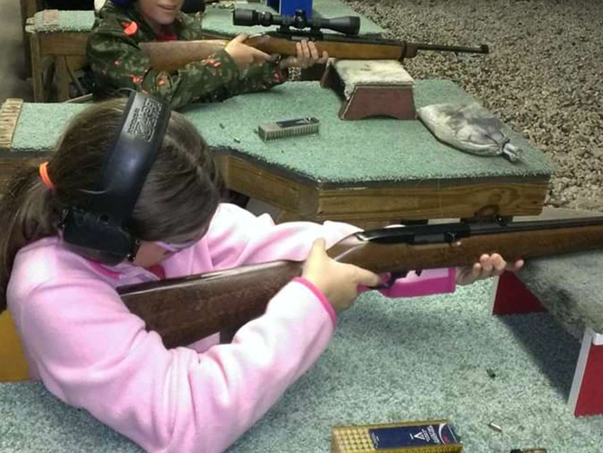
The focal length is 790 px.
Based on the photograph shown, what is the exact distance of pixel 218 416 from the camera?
4.19 feet

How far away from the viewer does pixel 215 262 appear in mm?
1750

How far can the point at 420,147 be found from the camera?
8.61 feet

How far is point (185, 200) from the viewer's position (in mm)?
1259

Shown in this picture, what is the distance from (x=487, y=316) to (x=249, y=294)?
687 millimetres

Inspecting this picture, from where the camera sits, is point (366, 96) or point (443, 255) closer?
point (443, 255)

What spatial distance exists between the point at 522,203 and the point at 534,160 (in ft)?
0.50

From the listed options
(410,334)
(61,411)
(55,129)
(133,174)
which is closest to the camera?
(133,174)

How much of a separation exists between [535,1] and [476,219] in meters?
6.17

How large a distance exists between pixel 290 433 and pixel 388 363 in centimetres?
31

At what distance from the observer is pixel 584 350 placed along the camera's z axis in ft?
4.98

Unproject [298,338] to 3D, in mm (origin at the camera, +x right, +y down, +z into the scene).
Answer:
(-5, 186, 1326)

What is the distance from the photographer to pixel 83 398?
1.30m

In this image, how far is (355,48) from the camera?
10.0ft

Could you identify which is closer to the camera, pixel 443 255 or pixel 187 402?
pixel 187 402

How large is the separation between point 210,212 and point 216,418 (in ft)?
1.10

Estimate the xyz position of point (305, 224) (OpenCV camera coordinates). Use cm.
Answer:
(1, 0, 179)

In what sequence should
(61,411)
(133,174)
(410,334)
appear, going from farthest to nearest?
(410,334)
(61,411)
(133,174)

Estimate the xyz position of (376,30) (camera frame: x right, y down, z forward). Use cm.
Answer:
(35, -91, 369)

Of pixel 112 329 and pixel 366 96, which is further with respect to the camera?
pixel 366 96

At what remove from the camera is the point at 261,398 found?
130 cm

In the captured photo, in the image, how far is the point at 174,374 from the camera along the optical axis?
4.20ft

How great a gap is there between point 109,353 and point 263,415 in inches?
14.1
